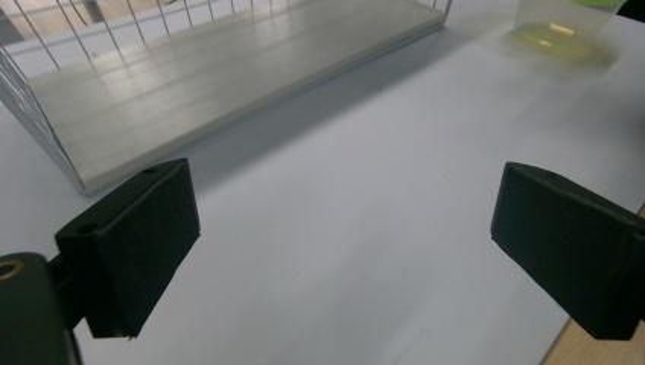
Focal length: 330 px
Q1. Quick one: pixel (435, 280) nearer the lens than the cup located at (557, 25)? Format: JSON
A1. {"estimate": true}

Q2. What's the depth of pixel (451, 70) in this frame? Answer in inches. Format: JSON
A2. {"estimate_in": 12.7}

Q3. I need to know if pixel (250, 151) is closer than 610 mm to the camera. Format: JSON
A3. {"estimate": true}

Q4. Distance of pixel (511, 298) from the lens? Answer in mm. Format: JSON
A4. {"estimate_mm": 176}

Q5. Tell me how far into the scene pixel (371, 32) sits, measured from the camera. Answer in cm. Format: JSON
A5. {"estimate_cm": 33.7}

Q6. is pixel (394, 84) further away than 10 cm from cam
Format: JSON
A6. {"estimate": true}

